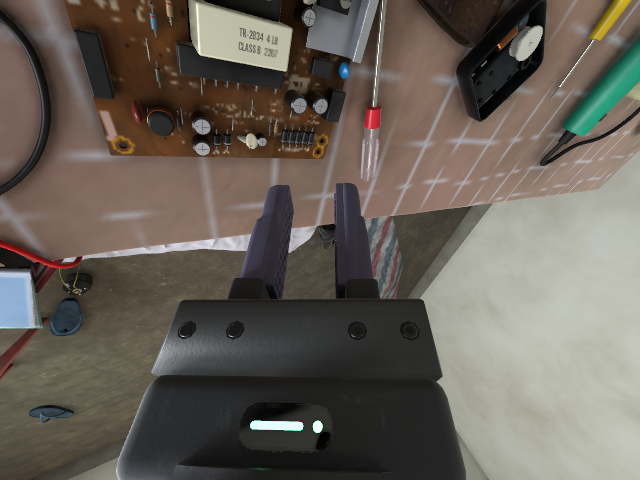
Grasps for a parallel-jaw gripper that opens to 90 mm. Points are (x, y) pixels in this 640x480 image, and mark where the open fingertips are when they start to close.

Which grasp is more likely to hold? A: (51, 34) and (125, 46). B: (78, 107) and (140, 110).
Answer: A

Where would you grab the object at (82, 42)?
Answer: [[43, 54], [143, 69]]

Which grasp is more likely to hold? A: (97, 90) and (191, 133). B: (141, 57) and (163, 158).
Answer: B

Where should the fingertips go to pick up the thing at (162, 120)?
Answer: [[150, 147], [155, 77]]

